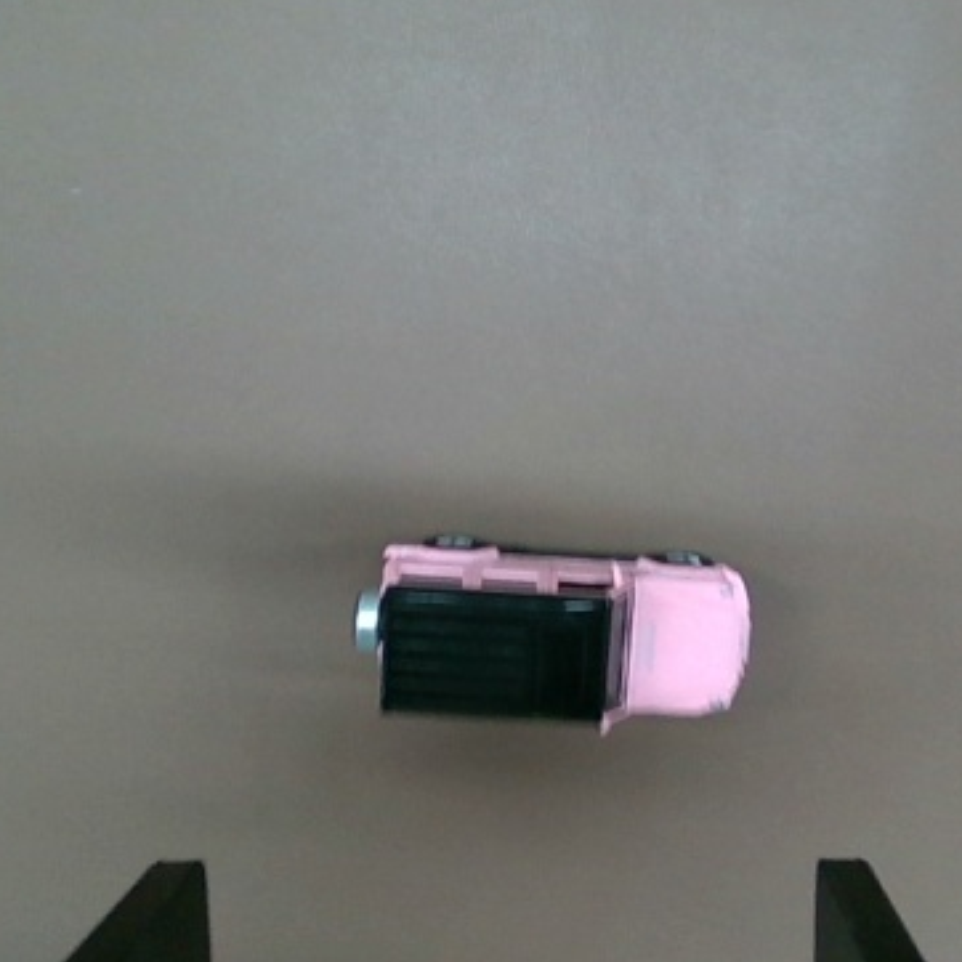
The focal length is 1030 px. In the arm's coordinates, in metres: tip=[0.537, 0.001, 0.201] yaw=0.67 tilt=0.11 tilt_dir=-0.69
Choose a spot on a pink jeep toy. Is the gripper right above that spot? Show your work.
Pink jeep toy: at (479, 628)
Spot straight below the gripper: (535, 575)
Error right in the picture ≈ -0.018 m
Error up in the picture ≈ -0.013 m
Picture right, in the arm's axes = (cos(yaw), sin(yaw)) = (cos(0.67), sin(0.67)) = (0.784, 0.621)
Picture up, in the arm's axes = (-sin(yaw), cos(yaw)) = (-0.621, 0.784)
Move = error right · picture right + error up · picture up = -0.018 · (0.784, 0.621) + (-0.013) · (-0.621, 0.784) = (-0.006, -0.021) m
Goal = tip + move = (0.537, 0.001) + (-0.006, -0.021) = (0.531, -0.020) m
Distance to move = √((-0.006)² + (-0.021)²) = 0.022 m
Lined up (within 0.02 m)? 0.022 ≥ 0.02, so no
